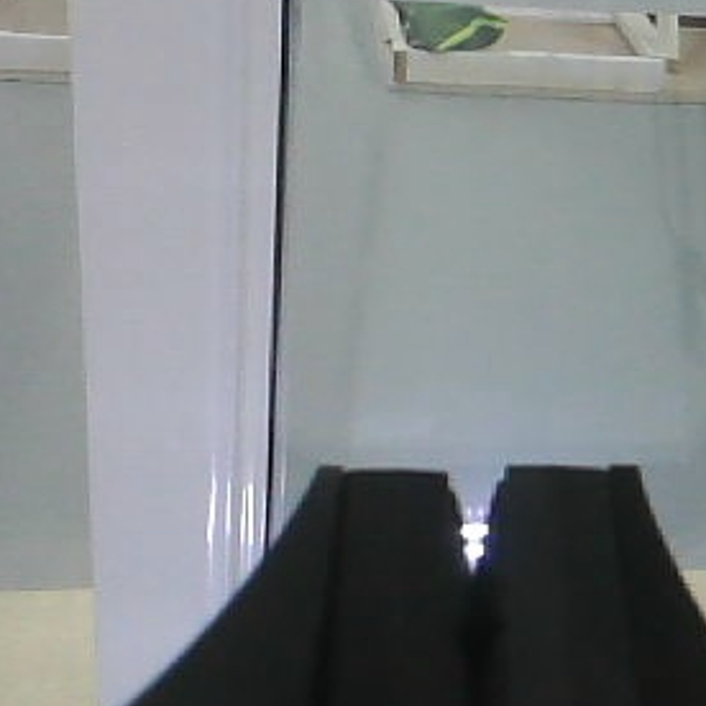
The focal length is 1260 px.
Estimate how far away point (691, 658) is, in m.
0.085
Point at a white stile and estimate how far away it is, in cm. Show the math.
Position in the image: (177, 185)
Opposite edges: (78, 194), (274, 194)
Apparent span = 274 - 78 = 196 px
Actual span ~ 7.8 cm
Distance = focal length * actual span / apparent span = 1260 * 7.8 / 196 = 50.1 cm
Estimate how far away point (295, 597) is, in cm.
9.1
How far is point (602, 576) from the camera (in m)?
0.092
